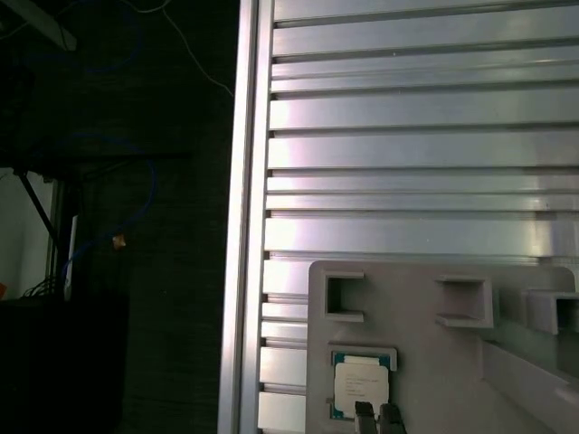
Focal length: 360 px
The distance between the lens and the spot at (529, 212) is 32.0 cm.
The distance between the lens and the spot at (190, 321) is 120.1 cm.
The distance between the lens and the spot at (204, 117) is 126.6 cm.
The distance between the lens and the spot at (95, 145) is 129.4 cm.
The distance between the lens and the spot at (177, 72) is 128.4 cm.
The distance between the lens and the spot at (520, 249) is 31.5 cm.
